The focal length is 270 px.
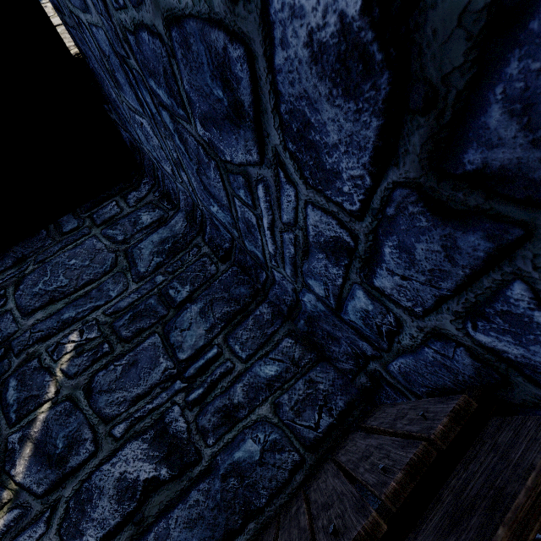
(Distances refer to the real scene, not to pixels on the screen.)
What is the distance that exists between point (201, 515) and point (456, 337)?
255 cm

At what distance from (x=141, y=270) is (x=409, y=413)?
10.9ft

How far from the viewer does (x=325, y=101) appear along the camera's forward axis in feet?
3.01

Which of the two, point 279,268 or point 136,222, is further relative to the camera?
point 136,222

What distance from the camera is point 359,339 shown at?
205 centimetres

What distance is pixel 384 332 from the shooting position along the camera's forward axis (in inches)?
65.6

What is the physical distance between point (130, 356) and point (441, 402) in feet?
9.75

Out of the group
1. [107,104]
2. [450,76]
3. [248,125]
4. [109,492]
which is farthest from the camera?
[107,104]

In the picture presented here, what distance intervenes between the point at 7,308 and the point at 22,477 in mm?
1998

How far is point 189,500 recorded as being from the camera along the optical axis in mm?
2369

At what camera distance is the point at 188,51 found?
1365 millimetres

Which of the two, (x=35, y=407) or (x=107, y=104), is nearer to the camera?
(x=35, y=407)

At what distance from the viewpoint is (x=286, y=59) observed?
0.93 metres

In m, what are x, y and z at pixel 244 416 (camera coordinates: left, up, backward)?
(0.25, -1.43, -2.65)

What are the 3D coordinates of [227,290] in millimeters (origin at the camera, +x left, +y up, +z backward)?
(524, -244, -3318)

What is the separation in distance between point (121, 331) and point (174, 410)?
1.14 m

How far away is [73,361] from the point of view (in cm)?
305

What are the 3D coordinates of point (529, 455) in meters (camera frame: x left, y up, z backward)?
(-0.77, -0.55, -0.80)

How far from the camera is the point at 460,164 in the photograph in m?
0.71

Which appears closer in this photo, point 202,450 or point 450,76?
point 450,76

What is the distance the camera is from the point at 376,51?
0.69 meters

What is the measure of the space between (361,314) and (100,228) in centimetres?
392

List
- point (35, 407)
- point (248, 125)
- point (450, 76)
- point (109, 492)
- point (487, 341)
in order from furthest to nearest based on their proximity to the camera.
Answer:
1. point (35, 407)
2. point (109, 492)
3. point (248, 125)
4. point (487, 341)
5. point (450, 76)
